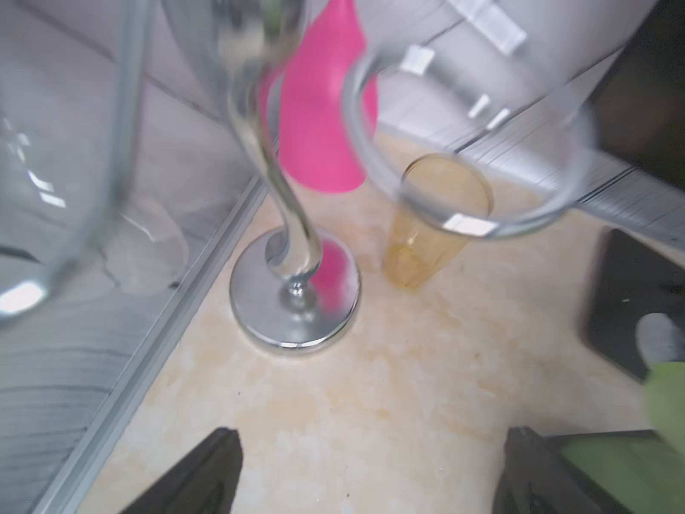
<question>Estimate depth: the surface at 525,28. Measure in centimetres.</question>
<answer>32.1</answer>
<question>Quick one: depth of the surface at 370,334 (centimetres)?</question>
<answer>31.5</answer>
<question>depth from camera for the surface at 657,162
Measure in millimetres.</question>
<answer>226</answer>
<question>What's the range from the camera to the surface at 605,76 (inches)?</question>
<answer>8.6</answer>
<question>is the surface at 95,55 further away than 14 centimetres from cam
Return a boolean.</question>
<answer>true</answer>
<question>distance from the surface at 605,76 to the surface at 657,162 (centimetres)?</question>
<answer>8.1</answer>
